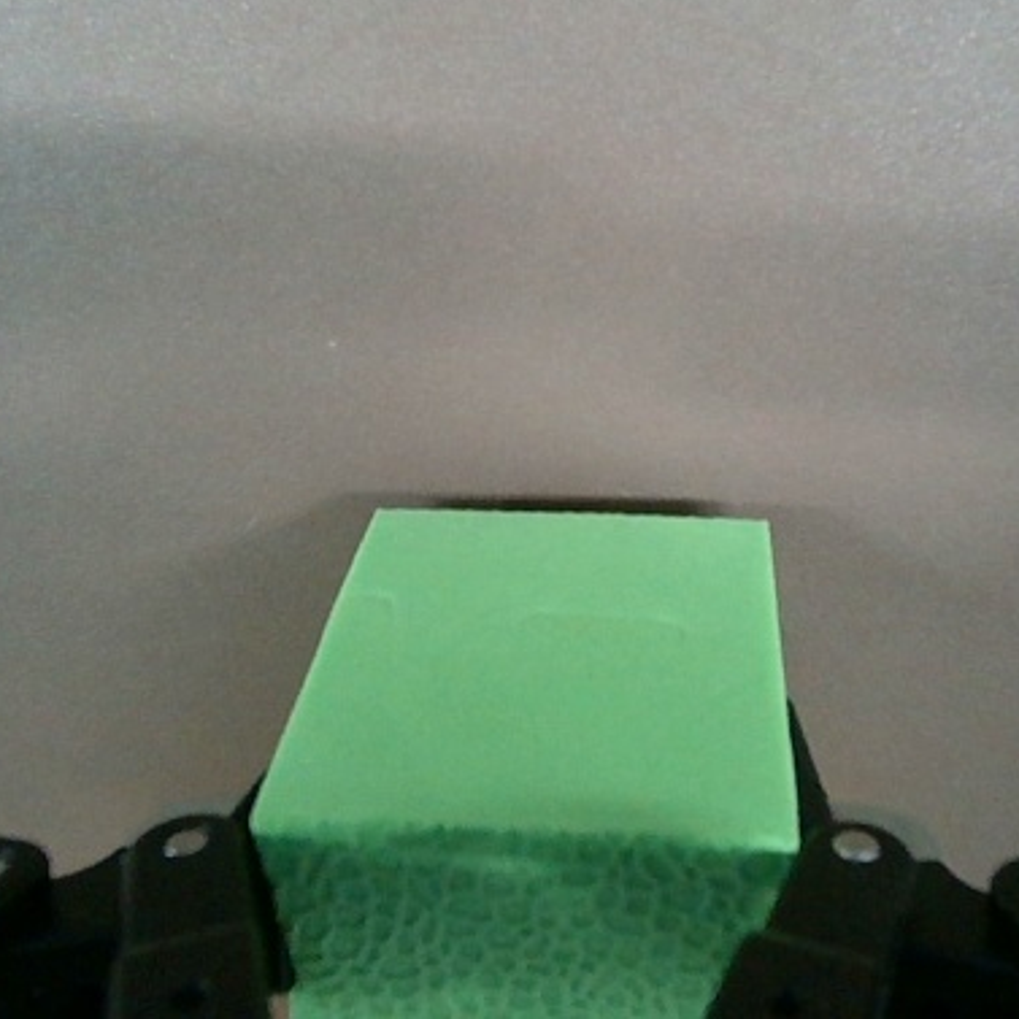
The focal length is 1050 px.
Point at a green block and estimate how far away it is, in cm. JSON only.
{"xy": [525, 809], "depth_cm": 11.0}
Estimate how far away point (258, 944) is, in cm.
9.0
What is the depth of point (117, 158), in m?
0.16
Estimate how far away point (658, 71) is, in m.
0.16
